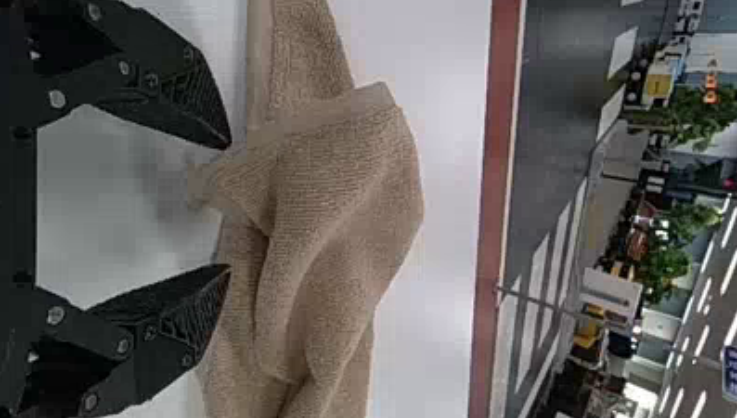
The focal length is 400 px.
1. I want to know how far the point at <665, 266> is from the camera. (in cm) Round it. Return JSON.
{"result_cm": 930}
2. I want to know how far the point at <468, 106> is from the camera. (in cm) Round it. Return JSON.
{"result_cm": 44}
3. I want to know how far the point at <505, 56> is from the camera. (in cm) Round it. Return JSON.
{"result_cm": 254}
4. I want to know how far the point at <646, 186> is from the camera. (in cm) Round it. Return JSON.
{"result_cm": 1235}
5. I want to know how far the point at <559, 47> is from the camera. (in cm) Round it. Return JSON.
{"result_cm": 345}
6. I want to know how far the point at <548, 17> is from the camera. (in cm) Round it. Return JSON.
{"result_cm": 304}
